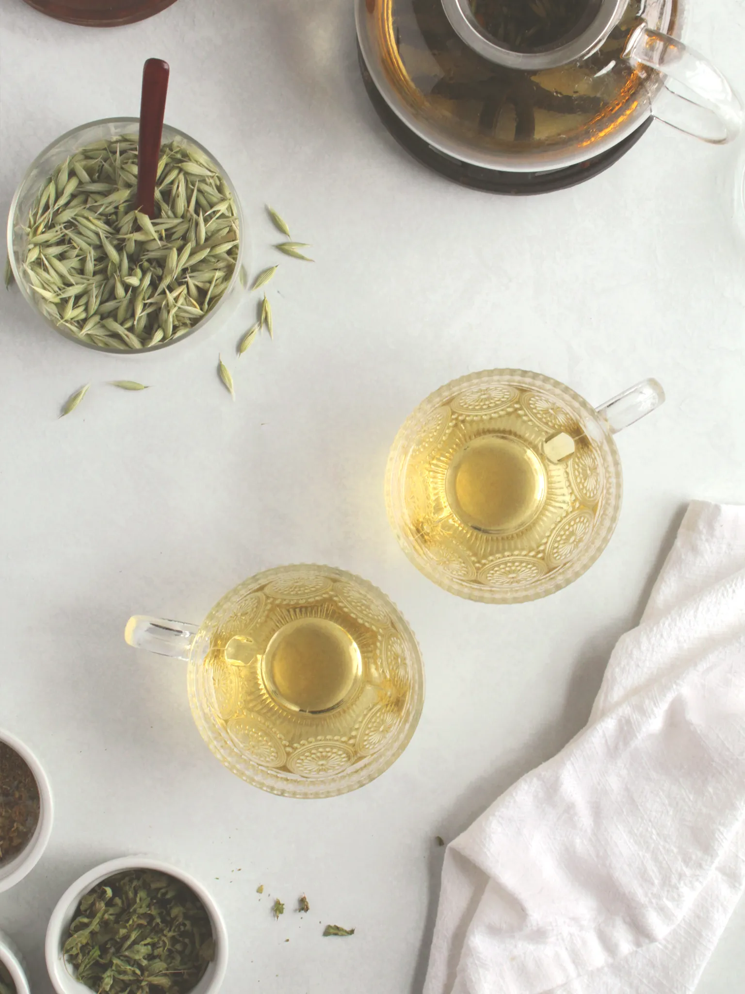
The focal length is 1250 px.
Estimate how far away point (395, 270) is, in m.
0.50
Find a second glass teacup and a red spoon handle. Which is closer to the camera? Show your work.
Second glass teacup: pixel (300, 679), depth ≈ 49.4 cm
Red spoon handle: pixel (151, 130), depth ≈ 43.9 cm
Compare the depths: 43.9 < 49.4
Closer to the camera: red spoon handle
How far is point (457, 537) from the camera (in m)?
0.49
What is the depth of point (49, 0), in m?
0.48
